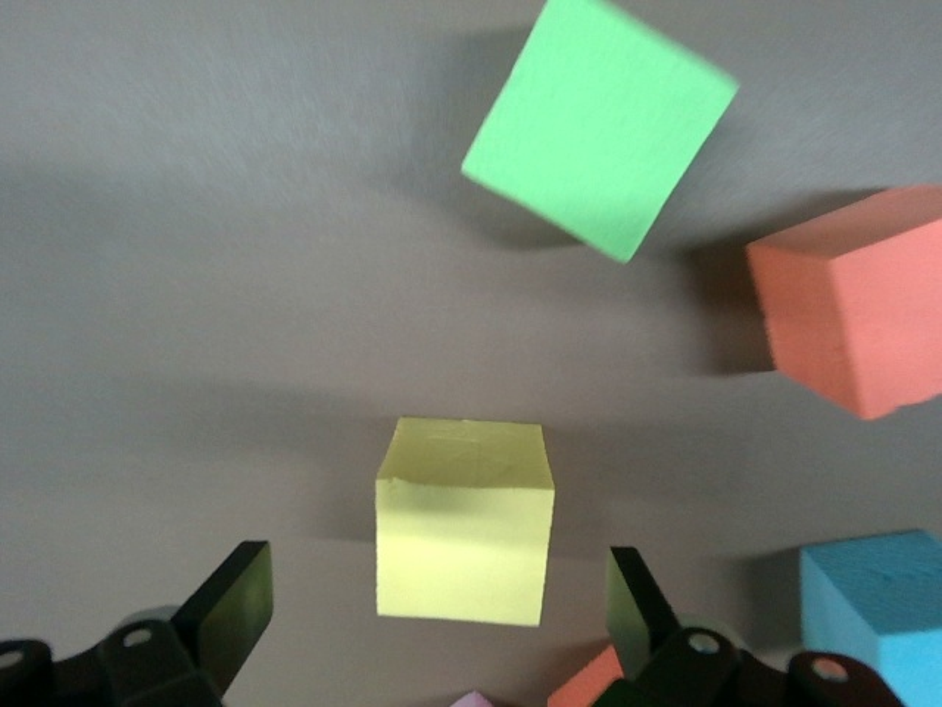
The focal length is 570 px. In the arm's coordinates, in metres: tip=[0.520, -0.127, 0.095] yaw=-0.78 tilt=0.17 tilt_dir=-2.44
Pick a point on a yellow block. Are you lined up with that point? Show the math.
Yellow block: pixel (467, 519)
Spot straight below the gripper: (448, 503)
Error right in the image ≈ 0.006 m
Error up in the image ≈ -0.006 m
Image right, in the arm's axes = (cos(yaw), sin(yaw)) = (cos(-0.78), sin(-0.78)) = (0.711, -0.703)
Image up, in the arm's axes = (-sin(yaw), cos(yaw)) = (0.703, 0.711)
Move = error right × image right + error up × image up = 0.006 × (0.711, -0.703) + (-0.006) × (0.703, 0.711) = (0.000, -0.008) m
Target = tip + move = (0.520, -0.127) + (0.000, -0.008) = (0.520, -0.135) m
Length of the move = √(0.000² + (-0.008)²) = 0.008 m
Lined up (within 0.02 m)? 0.008 < 0.02, so yes
